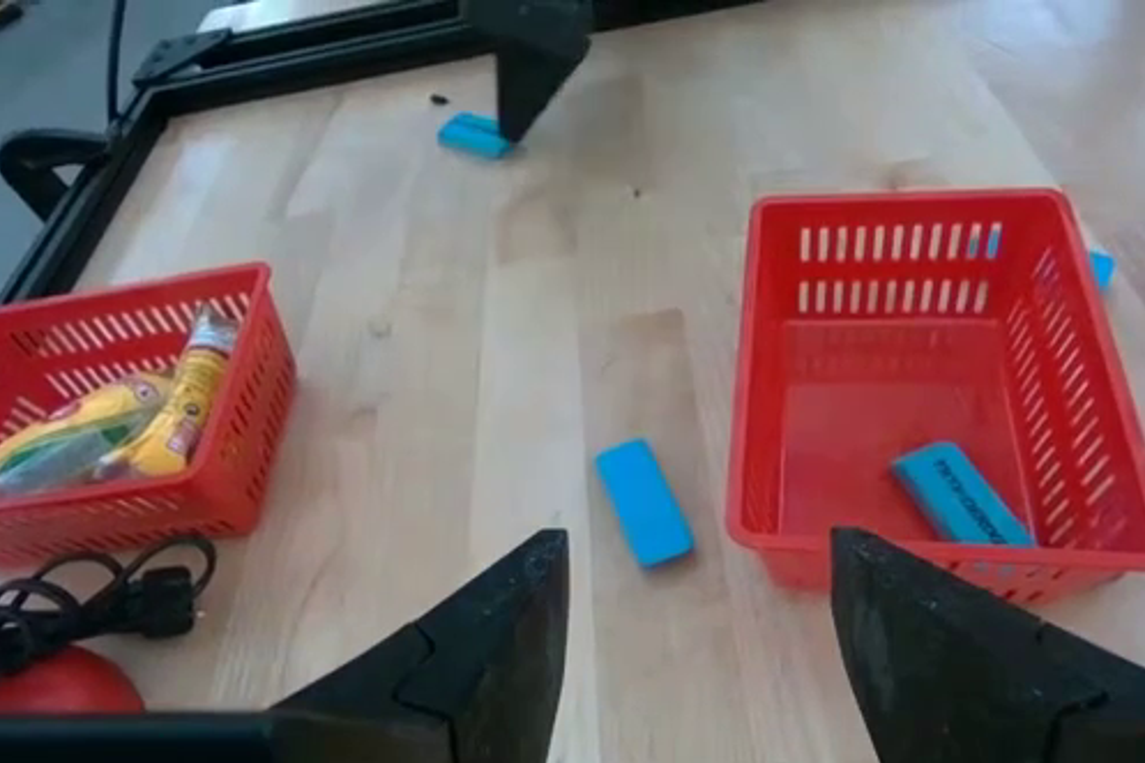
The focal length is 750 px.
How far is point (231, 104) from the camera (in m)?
0.544
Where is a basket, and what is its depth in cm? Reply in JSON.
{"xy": [929, 335], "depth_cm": 31.0}
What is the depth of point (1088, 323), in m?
0.235
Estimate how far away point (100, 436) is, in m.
0.293
